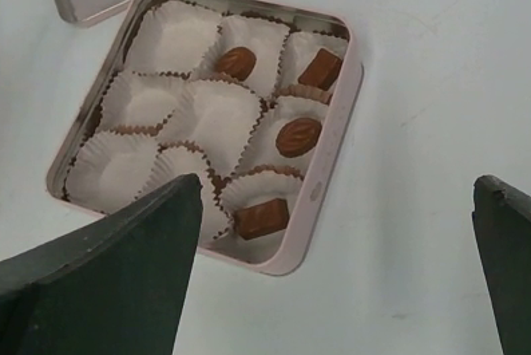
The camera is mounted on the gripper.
[request] In the camera image, does the paper cup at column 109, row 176 fail to be on the gripper's left? Format: JSON
[reply] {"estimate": "no"}
[request] If you stood where the camera is, facing the same way, which way, right or left, would you turn your head to look straight at the paper cup? Format: JSON
[reply] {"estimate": "left"}
